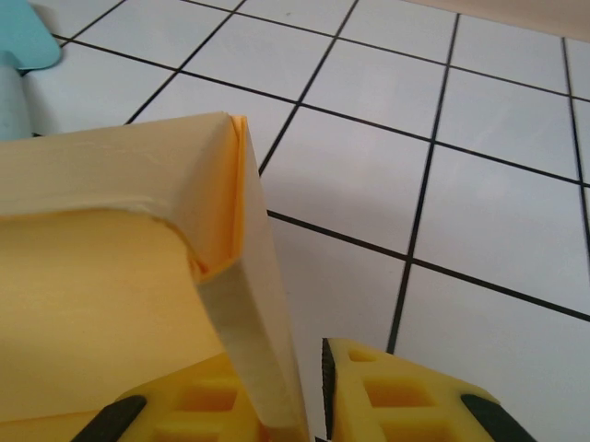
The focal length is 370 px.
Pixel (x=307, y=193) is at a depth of 22 cm.
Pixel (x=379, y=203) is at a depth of 22 cm.
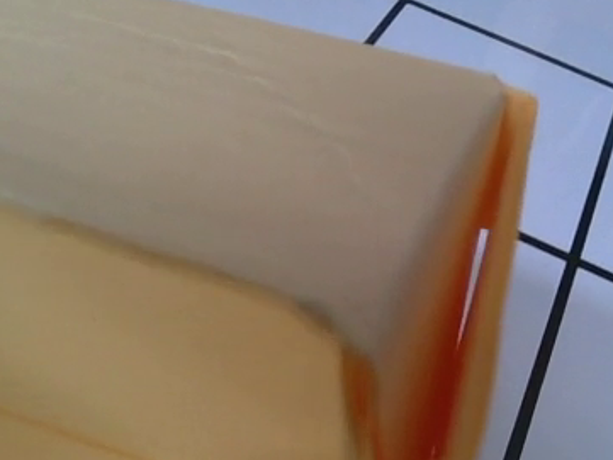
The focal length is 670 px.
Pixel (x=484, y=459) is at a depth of 16 cm.
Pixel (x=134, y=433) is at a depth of 14 cm.
